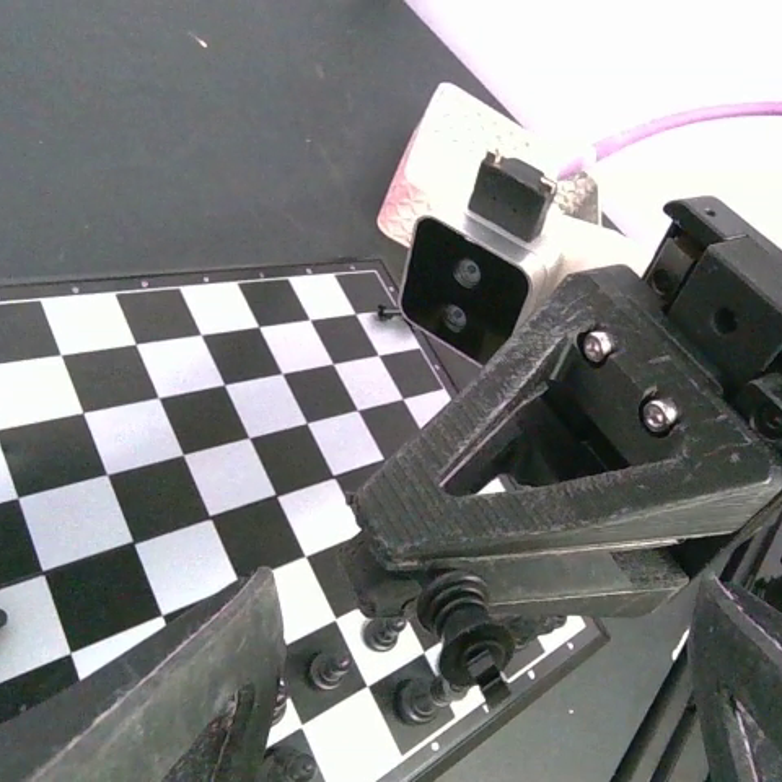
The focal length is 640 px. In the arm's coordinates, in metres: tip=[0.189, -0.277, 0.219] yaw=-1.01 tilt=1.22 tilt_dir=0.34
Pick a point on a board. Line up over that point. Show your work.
Board: pixel (168, 432)
Spot straight below the gripper: (448, 642)
Offset right in the image ≈ -0.058 m
Offset up in the image ≈ 0.138 m
Image right, in the arm's axes = (cos(yaw), sin(yaw)) = (cos(-1.01), sin(-1.01)) = (0.532, -0.847)
Image up, in the arm's axes = (-sin(yaw), cos(yaw)) = (0.847, 0.532)
Move = offset right × image right + offset up × image up = -0.058 × (0.532, -0.847) + 0.138 × (0.847, 0.532) = (0.086, 0.123) m
Goal = tip + move = (0.189, -0.277) + (0.086, 0.123) = (0.275, -0.154) m
Length of the move = √(0.086² + 0.123²) = 0.150 m
Lined up before moving (within 0.02 m)? 0.150 ≥ 0.02, so no
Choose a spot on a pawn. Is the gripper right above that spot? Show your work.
Pawn: pixel (382, 631)
Spot straight below the gripper: (448, 642)
Offset right in the image ≈ 0.054 m, ignoring height (the point only appears left of the landing spot because of the viewpoint)
Offset up in the image ≈ 0.068 m
Image right, in the arm's axes = (cos(yaw), sin(yaw)) = (cos(-1.01), sin(-1.01)) = (0.532, -0.847)
Image up, in the arm's axes = (-sin(yaw), cos(yaw)) = (0.847, 0.532)
Move = offset right × image right + offset up × image up = 0.054 × (0.532, -0.847) + 0.068 × (0.847, 0.532) = (0.086, -0.010) m
Goal = tip + move = (0.189, -0.277) + (0.086, -0.010) = (0.275, -0.287) m
Length of the move = √(0.086² + (-0.010)²) = 0.087 m
Lined up (within 0.02 m)? 0.087 ≥ 0.02, so no
